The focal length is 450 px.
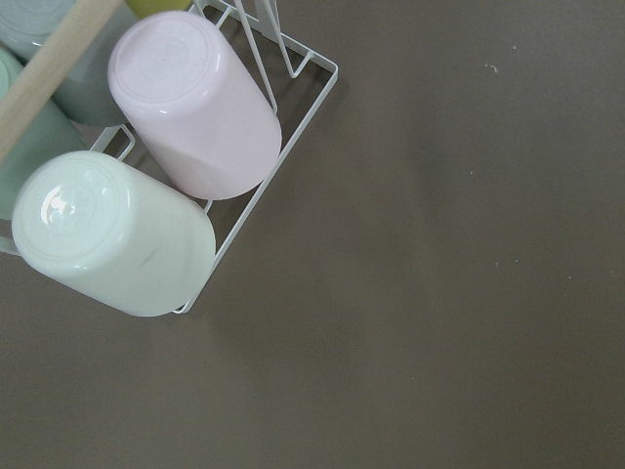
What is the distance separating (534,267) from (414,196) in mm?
104

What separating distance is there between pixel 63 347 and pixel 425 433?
27.0 centimetres

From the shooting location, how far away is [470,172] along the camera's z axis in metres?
0.35

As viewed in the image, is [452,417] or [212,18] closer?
[452,417]

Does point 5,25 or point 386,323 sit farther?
point 386,323

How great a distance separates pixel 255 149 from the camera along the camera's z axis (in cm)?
24.4

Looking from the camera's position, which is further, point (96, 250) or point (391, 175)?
point (391, 175)

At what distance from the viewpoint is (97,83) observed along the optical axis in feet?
0.76

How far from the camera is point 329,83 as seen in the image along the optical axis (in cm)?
35.5

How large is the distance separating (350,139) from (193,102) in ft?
0.58

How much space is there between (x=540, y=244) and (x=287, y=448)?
241mm

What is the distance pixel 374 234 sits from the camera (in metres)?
0.35

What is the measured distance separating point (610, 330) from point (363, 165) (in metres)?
0.22

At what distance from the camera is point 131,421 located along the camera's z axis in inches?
12.83

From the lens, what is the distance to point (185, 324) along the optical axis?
336mm

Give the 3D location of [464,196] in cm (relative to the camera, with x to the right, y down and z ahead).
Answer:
(11.7, -3.1, 35.1)

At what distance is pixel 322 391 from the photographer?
0.33m

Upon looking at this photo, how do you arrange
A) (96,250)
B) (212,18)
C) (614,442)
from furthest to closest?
(212,18), (614,442), (96,250)

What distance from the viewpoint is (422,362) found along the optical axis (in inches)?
13.09

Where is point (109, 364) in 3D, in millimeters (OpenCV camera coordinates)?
(-148, 93, 332)

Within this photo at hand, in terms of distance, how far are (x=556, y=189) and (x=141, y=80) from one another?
0.31m

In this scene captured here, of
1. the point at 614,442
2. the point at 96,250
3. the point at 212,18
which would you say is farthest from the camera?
the point at 212,18

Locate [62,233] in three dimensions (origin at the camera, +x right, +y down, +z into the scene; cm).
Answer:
(-10.1, -0.2, 18.3)
